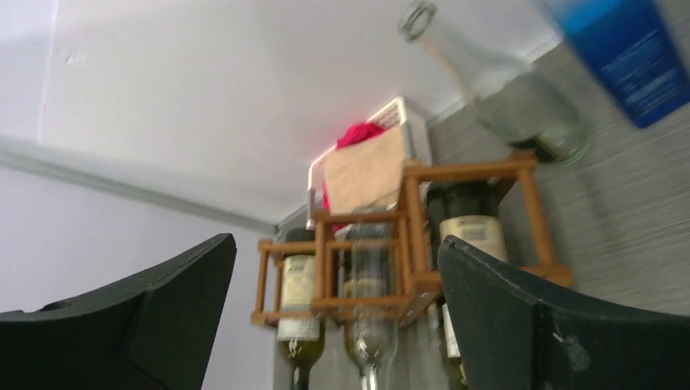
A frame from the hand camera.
(1) Which way is the wine bottle at (x=460, y=202) from the gripper, left or right?
Solution: right
(2) What's the spacing between the jaw tips and the square blue bottle at (x=619, y=38)? Measure in centimeters. Spell it out.
Solution: thirty-three centimetres
(3) Along the approach direction, how far must the gripper still advance to reach the wine bottle at (x=460, y=202)? Measure in centimeters. Spell it out.
Solution: fifteen centimetres
